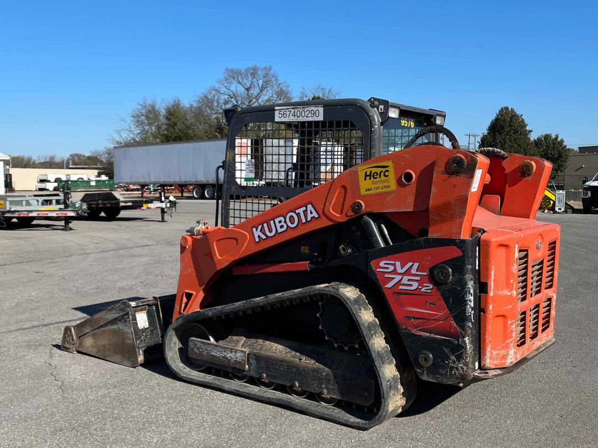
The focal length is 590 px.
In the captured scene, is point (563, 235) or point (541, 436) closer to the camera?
point (541, 436)

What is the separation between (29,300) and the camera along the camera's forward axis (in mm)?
7629

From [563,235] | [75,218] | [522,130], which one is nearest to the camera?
[563,235]

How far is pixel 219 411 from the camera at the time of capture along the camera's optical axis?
409 cm

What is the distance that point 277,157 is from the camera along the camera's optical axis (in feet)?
15.9

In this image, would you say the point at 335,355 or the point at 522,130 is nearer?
the point at 335,355

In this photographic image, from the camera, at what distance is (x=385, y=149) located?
16.7 feet

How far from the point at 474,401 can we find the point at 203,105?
55.2 metres

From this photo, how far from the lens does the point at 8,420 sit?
3.95 m

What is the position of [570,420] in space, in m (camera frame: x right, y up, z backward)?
(1.83, -1.33, -3.96)

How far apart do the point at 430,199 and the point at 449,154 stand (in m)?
0.29

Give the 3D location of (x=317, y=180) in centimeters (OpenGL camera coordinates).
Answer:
(15, 35, -465)

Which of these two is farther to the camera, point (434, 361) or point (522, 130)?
point (522, 130)

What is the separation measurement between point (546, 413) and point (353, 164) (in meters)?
2.25

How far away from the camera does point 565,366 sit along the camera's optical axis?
16.6 feet

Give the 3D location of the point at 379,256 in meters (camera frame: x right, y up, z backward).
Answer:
(0.51, -0.21, -3.71)

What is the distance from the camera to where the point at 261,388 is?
4.37 metres

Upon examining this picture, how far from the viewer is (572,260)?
35.2ft

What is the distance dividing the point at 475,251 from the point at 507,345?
66cm

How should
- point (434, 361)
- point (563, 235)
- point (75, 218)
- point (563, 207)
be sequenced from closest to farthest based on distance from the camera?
point (434, 361) < point (563, 235) < point (75, 218) < point (563, 207)

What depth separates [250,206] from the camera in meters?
4.96

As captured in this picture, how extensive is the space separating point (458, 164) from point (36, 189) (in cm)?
4680

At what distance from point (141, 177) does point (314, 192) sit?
37599 mm
